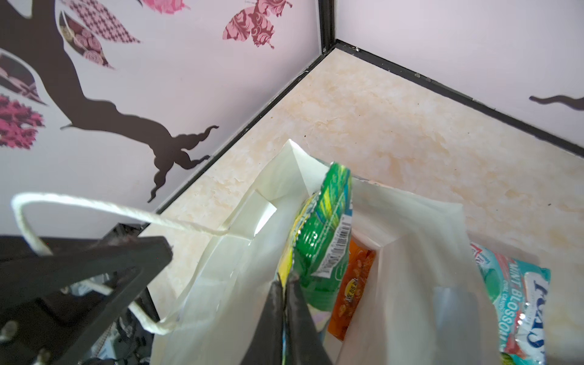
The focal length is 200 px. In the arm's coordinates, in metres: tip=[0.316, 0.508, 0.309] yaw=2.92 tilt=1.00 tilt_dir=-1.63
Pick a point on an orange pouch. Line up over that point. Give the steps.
Orange pouch: pixel (353, 285)
Going straight down, the gripper lands at: (323, 294)
Gap right in the picture ~ 0.049 m
Gap up in the picture ~ 0.011 m
Picture right, in the arm's axes = (cos(yaw), sin(yaw)) = (cos(2.92), sin(2.92)) = (-0.976, 0.220)
Picture up, in the arm's axes = (-sin(yaw), cos(yaw)) = (-0.220, -0.976)
Move = gap right * picture right + gap up * picture up = 0.049 * (-0.976, 0.220) + 0.011 * (-0.220, -0.976) = (-0.050, 0.000) m
New position = tip + move = (0.316, 0.508) + (-0.050, 0.000) = (0.266, 0.508) m
Length of the move = sqrt((-0.050)**2 + 0.000**2) = 0.050 m
Lined up to begin with (within 0.02 m)? 0.050 >= 0.02, so no
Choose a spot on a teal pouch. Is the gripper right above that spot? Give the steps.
Teal pouch: pixel (511, 300)
Going straight down, the gripper lands at: (323, 294)
Gap right in the picture ~ 0.232 m
Gap up in the picture ~ -0.007 m
Picture right, in the arm's axes = (cos(yaw), sin(yaw)) = (cos(2.92), sin(2.92)) = (-0.976, 0.220)
Picture up, in the arm's axes = (-sin(yaw), cos(yaw)) = (-0.220, -0.976)
Move = gap right * picture right + gap up * picture up = 0.232 * (-0.976, 0.220) + (-0.007) * (-0.220, -0.976) = (-0.225, 0.058) m
New position = tip + move = (0.316, 0.508) + (-0.225, 0.058) = (0.091, 0.566) m
Length of the move = sqrt((-0.225)**2 + 0.058**2) = 0.232 m
Lined up (within 0.02 m)? 0.232 >= 0.02, so no
